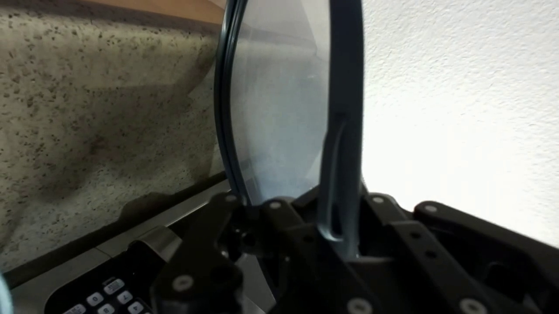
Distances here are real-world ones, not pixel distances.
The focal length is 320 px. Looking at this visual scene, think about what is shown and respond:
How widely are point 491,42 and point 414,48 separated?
0.102m

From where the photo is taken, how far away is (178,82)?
0.317 metres

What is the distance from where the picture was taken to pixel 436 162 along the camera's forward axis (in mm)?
551

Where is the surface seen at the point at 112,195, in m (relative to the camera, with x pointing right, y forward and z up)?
(-0.168, 0.318, -0.038)

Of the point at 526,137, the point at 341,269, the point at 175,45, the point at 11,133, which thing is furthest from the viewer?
the point at 526,137

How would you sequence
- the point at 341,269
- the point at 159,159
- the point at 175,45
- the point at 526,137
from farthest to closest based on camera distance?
1. the point at 526,137
2. the point at 159,159
3. the point at 175,45
4. the point at 341,269

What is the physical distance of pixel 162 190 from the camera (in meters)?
0.386

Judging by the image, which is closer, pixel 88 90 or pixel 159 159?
pixel 88 90

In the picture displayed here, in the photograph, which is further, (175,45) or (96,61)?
(175,45)

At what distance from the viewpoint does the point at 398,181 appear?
1.933 feet

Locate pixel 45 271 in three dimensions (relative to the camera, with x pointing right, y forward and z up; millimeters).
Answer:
(-217, 295, -105)

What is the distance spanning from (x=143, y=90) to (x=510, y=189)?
0.555m

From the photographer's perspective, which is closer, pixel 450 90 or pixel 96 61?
pixel 96 61

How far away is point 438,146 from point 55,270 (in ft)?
1.789

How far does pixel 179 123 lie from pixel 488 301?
1.075 ft

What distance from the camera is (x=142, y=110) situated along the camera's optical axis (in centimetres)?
29.5

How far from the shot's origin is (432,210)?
0.394 feet

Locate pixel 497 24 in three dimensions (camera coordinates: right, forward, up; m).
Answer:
(0.304, 0.451, 0.187)

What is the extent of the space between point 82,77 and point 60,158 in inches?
2.65

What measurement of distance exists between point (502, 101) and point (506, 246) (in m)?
0.474

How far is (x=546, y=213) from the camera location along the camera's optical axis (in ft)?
1.659

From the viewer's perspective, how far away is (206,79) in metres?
0.351

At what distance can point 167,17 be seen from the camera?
0.294 m
